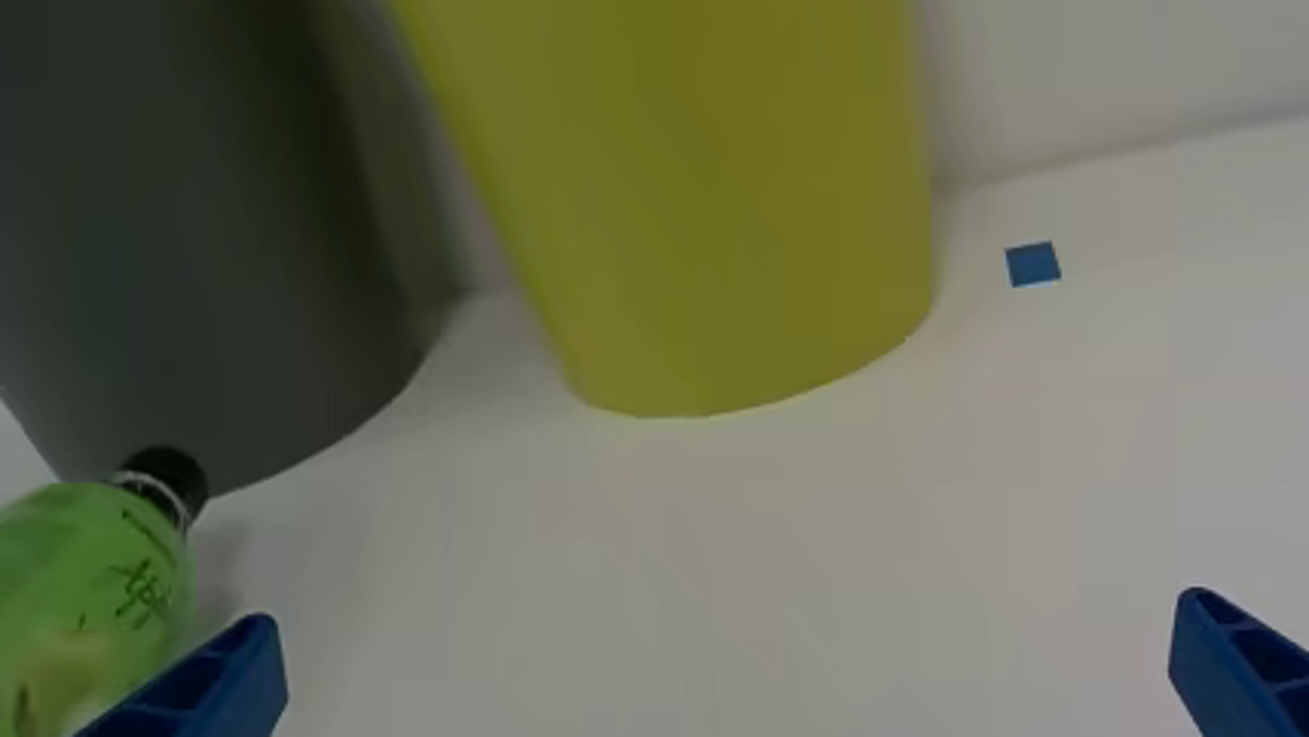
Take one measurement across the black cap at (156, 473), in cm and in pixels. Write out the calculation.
True size ~ 2.8 cm
Edge pixels: (131, 456), (202, 503)
Size in the image = sqrt((202 - 131)**2 + (503 - 456)**2) = 85 px
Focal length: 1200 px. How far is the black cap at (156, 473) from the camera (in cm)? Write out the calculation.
Distance = focal length * true size / size in the image = 1200 * 2.8 / 85 = 39.5 cm
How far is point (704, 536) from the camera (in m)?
0.356
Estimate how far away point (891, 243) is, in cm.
42.6
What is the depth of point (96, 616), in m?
0.320
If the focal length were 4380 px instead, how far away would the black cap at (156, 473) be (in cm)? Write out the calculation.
Distance = focal length * true size / size in the image = 4380 * 2.8 / 85 = 144.3 cm
